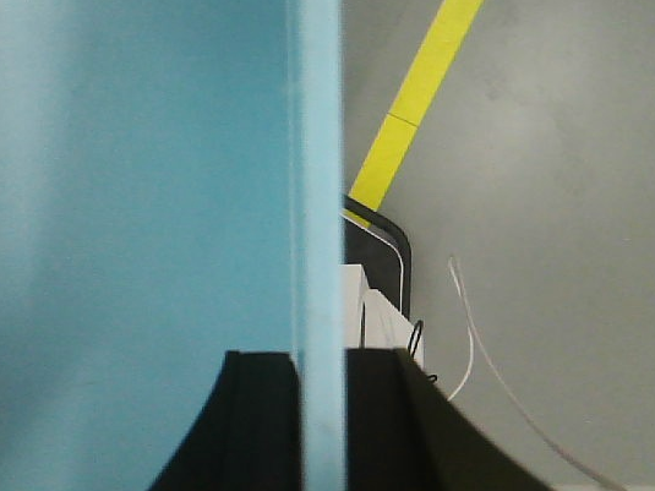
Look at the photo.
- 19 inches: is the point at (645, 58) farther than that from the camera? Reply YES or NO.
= YES
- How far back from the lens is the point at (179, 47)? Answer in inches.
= 7.8
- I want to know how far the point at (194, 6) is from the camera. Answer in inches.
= 7.7
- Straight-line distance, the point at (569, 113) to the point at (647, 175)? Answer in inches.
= 7.1
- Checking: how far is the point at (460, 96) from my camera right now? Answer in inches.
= 40.1
